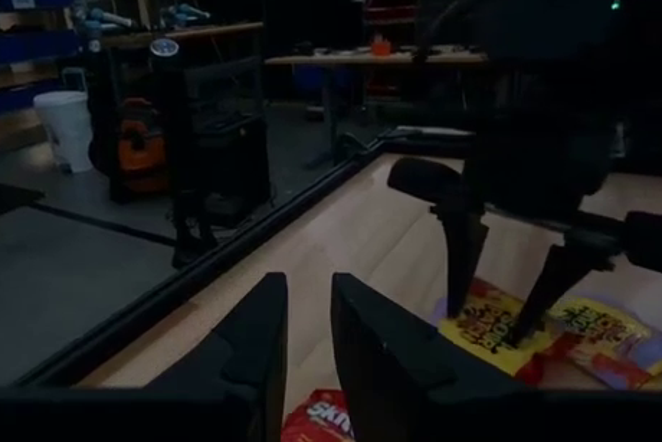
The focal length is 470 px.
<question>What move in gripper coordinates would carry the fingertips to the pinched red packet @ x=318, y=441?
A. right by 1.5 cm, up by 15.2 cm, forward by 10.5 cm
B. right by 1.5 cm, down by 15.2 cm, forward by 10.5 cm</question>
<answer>B</answer>
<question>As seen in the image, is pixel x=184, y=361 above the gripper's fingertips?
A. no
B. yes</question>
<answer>A</answer>
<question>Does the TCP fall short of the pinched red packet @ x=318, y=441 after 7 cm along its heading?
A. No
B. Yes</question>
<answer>B</answer>
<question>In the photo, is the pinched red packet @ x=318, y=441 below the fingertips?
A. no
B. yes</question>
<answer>B</answer>
